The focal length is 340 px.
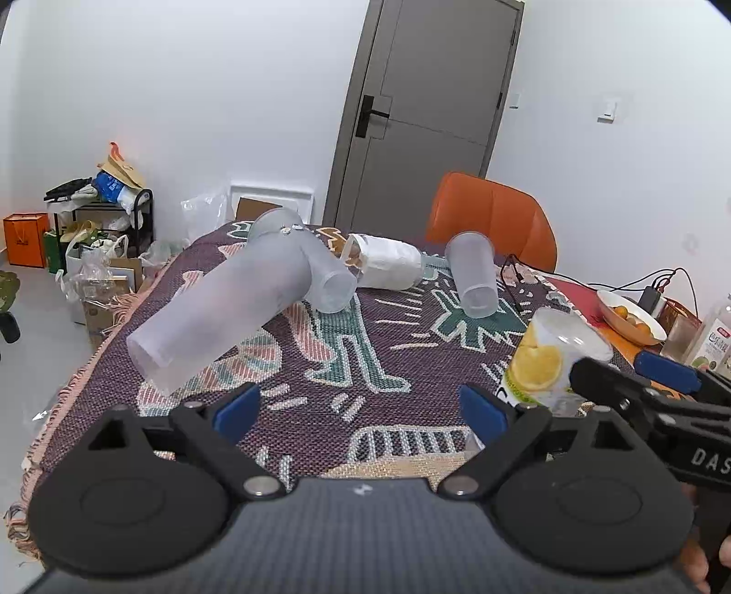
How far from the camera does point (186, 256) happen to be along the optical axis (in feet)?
1.455

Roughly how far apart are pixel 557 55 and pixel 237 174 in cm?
174.0

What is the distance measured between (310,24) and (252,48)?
31.0 cm

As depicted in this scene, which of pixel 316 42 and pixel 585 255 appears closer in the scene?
pixel 585 255

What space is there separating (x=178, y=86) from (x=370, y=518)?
192.4cm

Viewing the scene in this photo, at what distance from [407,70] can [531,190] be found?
2.862ft

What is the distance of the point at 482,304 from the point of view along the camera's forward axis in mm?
438

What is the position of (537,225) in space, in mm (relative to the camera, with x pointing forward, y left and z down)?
(952, -551, -254)

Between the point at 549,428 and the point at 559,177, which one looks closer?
the point at 549,428

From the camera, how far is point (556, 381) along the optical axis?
0.172 m

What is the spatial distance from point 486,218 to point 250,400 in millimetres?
980

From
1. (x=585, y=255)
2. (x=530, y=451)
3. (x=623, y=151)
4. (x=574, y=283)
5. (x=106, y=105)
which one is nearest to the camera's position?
(x=530, y=451)

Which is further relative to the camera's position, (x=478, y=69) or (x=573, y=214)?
(x=478, y=69)

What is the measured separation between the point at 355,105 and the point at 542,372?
1.693 metres

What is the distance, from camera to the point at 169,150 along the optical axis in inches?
56.87

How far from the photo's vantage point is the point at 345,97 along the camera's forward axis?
1.482 metres

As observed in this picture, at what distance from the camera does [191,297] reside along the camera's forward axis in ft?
0.820

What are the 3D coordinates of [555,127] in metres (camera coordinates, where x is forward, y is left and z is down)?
(1.190, -0.864, -0.798)

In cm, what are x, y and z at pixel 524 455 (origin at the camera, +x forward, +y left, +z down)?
(7.0, -3.9, 3.6)

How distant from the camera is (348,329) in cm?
36.4

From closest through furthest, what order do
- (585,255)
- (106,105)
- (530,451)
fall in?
(530,451) → (585,255) → (106,105)

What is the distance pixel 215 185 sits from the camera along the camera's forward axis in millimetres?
1605

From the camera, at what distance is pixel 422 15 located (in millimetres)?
1268
